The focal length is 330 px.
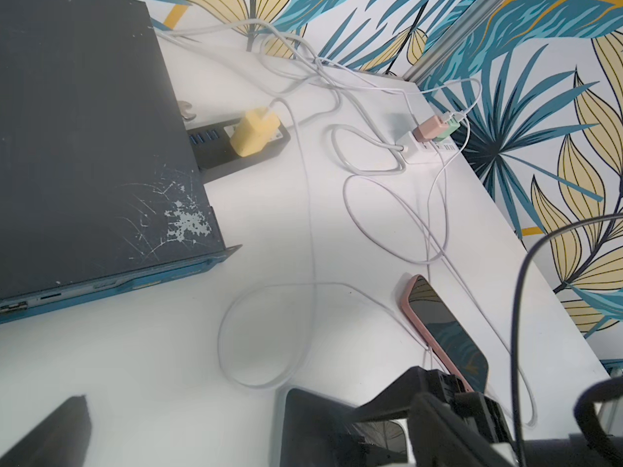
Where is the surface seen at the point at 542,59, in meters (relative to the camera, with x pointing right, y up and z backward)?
(0.462, 0.339, -0.779)

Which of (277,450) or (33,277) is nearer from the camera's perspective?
(33,277)

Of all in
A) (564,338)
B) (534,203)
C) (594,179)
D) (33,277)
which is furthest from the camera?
(534,203)

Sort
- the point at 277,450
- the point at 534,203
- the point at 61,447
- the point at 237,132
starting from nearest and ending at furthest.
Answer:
the point at 61,447, the point at 277,450, the point at 237,132, the point at 534,203

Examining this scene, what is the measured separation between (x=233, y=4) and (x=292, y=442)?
52.7 centimetres

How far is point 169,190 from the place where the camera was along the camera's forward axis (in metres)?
0.271

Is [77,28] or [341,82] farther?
[341,82]

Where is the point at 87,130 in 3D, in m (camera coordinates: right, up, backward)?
(-0.185, 0.080, -0.241)

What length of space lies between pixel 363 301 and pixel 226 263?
0.608ft

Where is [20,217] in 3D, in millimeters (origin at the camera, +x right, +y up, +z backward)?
(-196, 10, -190)

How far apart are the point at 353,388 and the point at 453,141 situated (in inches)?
26.29

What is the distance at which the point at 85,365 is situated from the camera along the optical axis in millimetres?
221

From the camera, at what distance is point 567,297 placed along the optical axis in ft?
2.734

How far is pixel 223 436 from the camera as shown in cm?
26.5

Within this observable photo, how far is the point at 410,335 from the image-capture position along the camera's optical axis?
0.460 metres

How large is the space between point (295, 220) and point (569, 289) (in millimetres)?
696

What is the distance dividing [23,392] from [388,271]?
42.1 centimetres

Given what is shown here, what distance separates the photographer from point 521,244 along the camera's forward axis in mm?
811

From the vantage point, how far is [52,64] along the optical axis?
0.790 ft

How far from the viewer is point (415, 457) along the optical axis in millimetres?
102

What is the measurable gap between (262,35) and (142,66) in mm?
299

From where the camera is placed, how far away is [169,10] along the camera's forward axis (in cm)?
42.0

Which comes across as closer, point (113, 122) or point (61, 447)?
point (61, 447)
